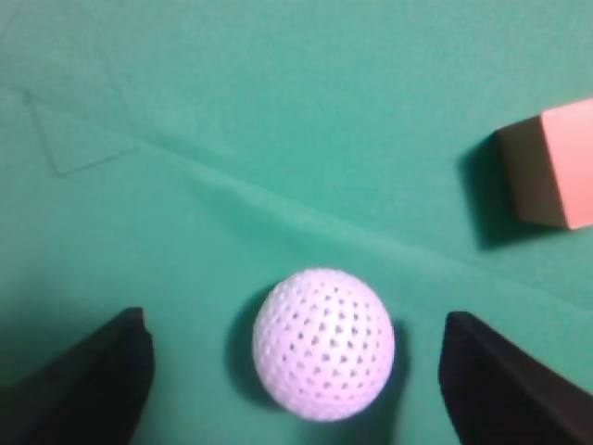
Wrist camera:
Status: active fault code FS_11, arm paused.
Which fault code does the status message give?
FS_11

What's the distance to the ball at (323, 344) from the camera position?
The camera sees the ball at (323, 344) at a depth of 12.2 centimeters.

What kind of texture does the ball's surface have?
Small dimples all over

At what distance from the camera does pixel (424, 390) appear?
The estimated depth of pixel (424, 390) from the camera is 16.4 centimeters.

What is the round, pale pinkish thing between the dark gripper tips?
It looks like a golf ball.

Find the distance between pixel (58, 425) and the camera.
The camera sees pixel (58, 425) at a depth of 7.4 centimeters.

pixel (6, 245) further from lens than pixel (78, 380)
Write 1 for yes and 0 for no.
1

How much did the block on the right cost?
I can't tell the block's price from the photo.

